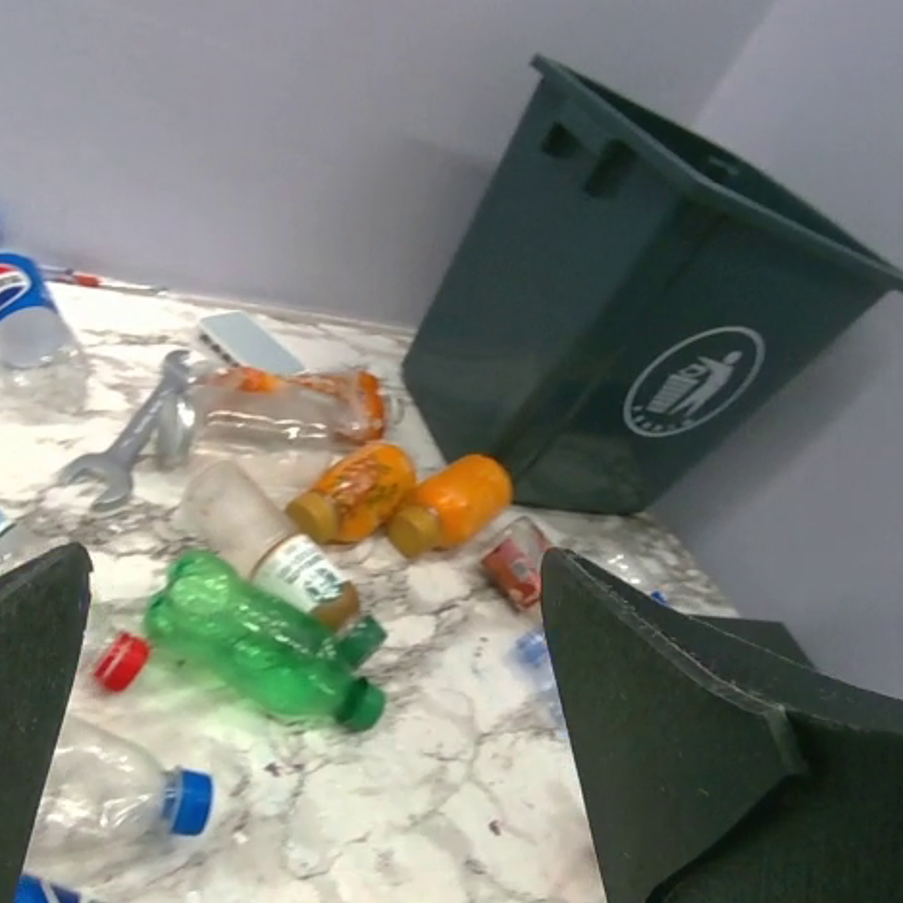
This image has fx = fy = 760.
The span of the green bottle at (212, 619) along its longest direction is 157 mm.
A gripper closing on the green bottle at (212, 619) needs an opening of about 57 mm.
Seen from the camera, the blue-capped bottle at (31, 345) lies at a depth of 556 mm.
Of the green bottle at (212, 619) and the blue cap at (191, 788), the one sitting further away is the green bottle.
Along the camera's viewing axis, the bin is 574 mm out.
